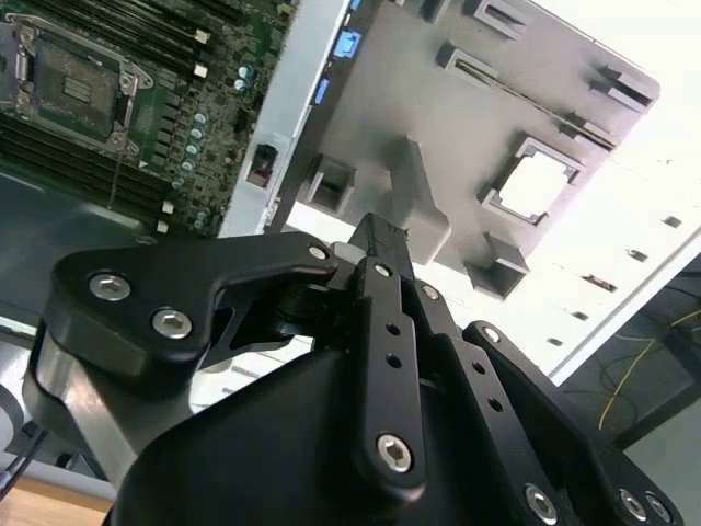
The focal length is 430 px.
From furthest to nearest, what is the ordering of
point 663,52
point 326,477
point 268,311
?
point 663,52
point 268,311
point 326,477

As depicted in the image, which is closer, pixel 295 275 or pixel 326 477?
pixel 326 477

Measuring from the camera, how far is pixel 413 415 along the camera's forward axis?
0.07m

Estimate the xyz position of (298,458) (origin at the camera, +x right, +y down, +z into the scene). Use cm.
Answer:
(-0.7, 2.9, 6.4)

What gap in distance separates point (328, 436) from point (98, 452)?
3.6 cm

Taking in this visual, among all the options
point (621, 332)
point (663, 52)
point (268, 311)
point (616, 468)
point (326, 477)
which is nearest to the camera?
point (326, 477)

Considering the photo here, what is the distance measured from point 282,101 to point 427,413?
0.456 feet

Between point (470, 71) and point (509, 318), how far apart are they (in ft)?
0.83

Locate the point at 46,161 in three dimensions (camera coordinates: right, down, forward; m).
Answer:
(-0.249, -0.082, 0.353)

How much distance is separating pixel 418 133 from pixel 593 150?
0.14 m

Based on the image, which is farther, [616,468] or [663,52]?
[663,52]

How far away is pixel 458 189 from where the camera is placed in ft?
1.20

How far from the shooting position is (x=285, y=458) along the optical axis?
6.3 cm

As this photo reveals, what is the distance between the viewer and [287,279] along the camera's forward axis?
102 millimetres

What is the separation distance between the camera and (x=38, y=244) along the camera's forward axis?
312 millimetres

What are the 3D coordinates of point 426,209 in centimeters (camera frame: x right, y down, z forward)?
(4.2, -2.8, 23.5)

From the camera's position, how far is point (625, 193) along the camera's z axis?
1.208 feet

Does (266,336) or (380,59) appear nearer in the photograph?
(266,336)

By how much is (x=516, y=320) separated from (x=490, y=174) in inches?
6.64

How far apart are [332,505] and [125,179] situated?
0.37m

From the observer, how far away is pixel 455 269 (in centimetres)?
40.8

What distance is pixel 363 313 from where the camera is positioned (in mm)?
94

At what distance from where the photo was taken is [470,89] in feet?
1.06
